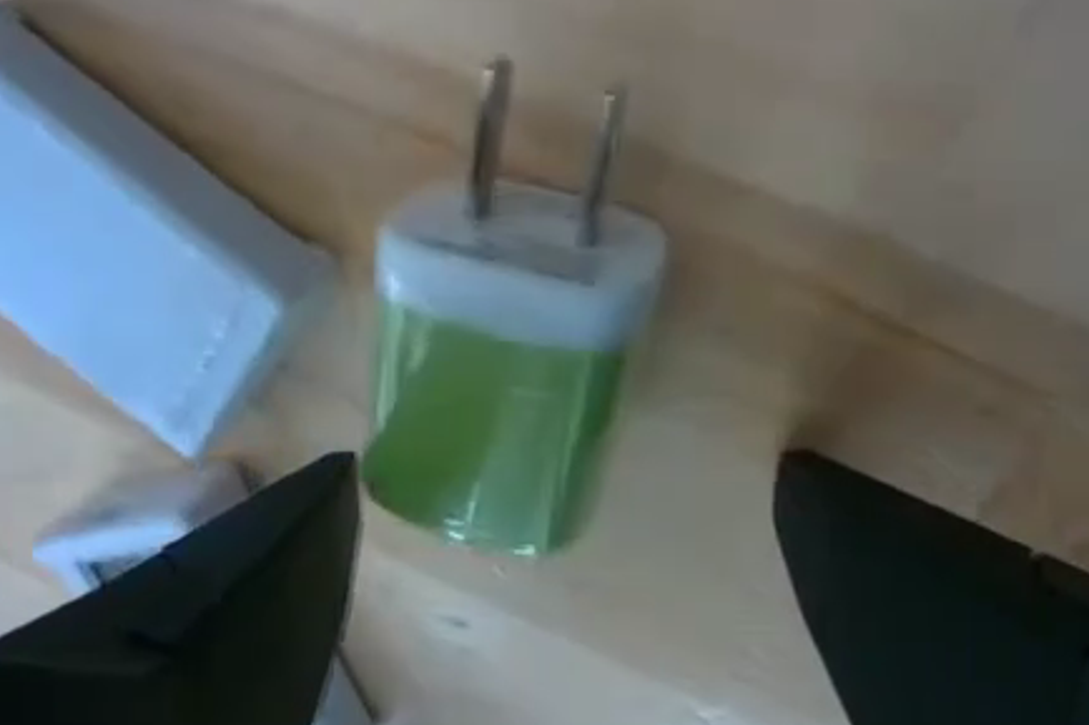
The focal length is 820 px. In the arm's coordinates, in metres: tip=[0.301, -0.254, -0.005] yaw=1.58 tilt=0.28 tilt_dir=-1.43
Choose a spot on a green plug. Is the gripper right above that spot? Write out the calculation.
Green plug: pixel (515, 377)
Spot straight below the gripper: (576, 480)
Gap right in the image ~ -0.004 m
Gap up in the image ~ 0.023 m
Image right, in the arm's axes = (cos(yaw), sin(yaw)) = (cos(1.58), sin(1.58)) = (-0.009, 1.000)
Image up, in the arm's axes = (-sin(yaw), cos(yaw)) = (-1.000, -0.009)
Move = gap right * image right + gap up * image up = -0.004 * (-0.009, 1.000) + 0.023 * (-1.000, -0.009) = (-0.023, -0.004) m
New position = tip + move = (0.301, -0.254) + (-0.023, -0.004) = (0.278, -0.258) m
Length of the move = sqrt((-0.023)**2 + (-0.004)**2) = 0.023 m
Lined up (within 0.02 m)? 0.023 >= 0.02, so no
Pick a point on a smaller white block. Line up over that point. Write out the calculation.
Smaller white block: pixel (144, 525)
Spot straight below the gripper: (576, 480)
Gap right in the image ~ -0.066 m
Gap up in the image ~ -0.015 m
Image right, in the arm's axes = (cos(yaw), sin(yaw)) = (cos(1.58), sin(1.58)) = (-0.009, 1.000)
Image up, in the arm's axes = (-sin(yaw), cos(yaw)) = (-1.000, -0.009)
Move = gap right * image right + gap up * image up = -0.066 * (-0.009, 1.000) + (-0.015) * (-1.000, -0.009) = (0.016, -0.066) m
New position = tip + move = (0.301, -0.254) + (0.016, -0.066) = (0.317, -0.320) m
Length of the move = sqrt(0.016**2 + (-0.066)**2) = 0.068 m
Lined up already (within 0.02 m)? 0.068 >= 0.02, so no
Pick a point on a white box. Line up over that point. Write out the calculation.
White box: pixel (81, 219)
Spot straight below the gripper: (576, 480)
Gap right in the image ~ -0.062 m
Gap up in the image ~ 0.035 m
Image right, in the arm's axes = (cos(yaw), sin(yaw)) = (cos(1.58), sin(1.58)) = (-0.009, 1.000)
Image up, in the arm's axes = (-sin(yaw), cos(yaw)) = (-1.000, -0.009)
Move = gap right * image right + gap up * image up = -0.062 * (-0.009, 1.000) + 0.035 * (-1.000, -0.009) = (-0.034, -0.062) m
New position = tip + move = (0.301, -0.254) + (-0.034, -0.062) = (0.267, -0.316) m
Length of the move = sqrt((-0.034)**2 + (-0.062)**2) = 0.071 m
Lined up already (within 0.02 m)? 0.071 >= 0.02, so no
